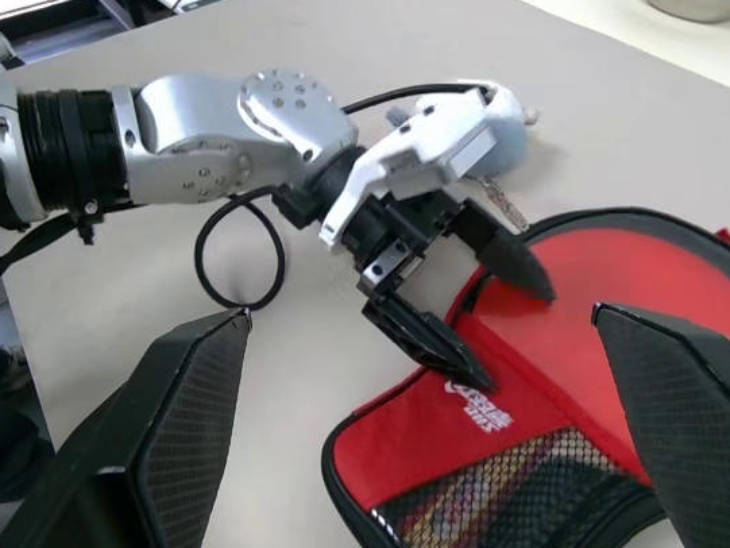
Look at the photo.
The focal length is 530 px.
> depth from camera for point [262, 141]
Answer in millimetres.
270 mm
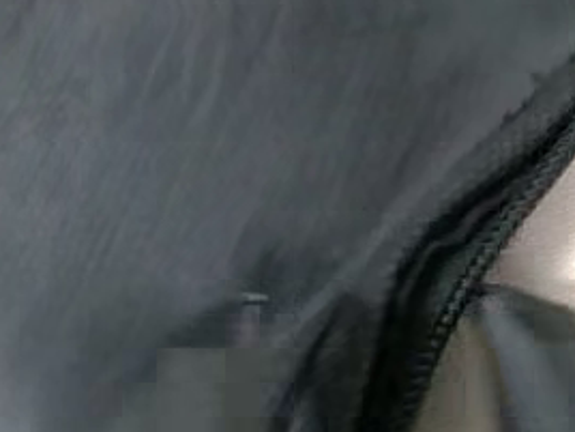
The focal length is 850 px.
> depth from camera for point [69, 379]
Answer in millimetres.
111 mm
